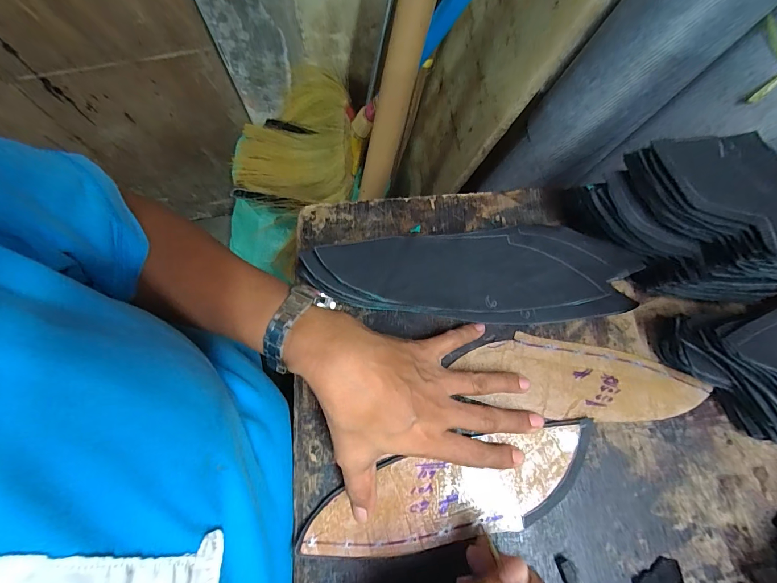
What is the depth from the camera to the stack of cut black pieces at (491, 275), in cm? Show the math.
Edges: (299, 266), (642, 266)
True span across the line of sight ≈ 28.7 cm
Apparent span = 642 − 299 = 343 px
Focal length ≈ 360 px
Distance = focal length × true span / apparent span = 360 × 28.7 / 343 = 30.1 cm
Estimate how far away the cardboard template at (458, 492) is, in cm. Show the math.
Edges: (301, 529), (578, 471)
True span across the line of sight ≈ 20.6 cm
Apparent span = √((578 − 301)² + (529 − 471)²) = 283 px
Distance = focal length × true span / apparent span = 360 × 20.6 / 283 = 26.2 cm
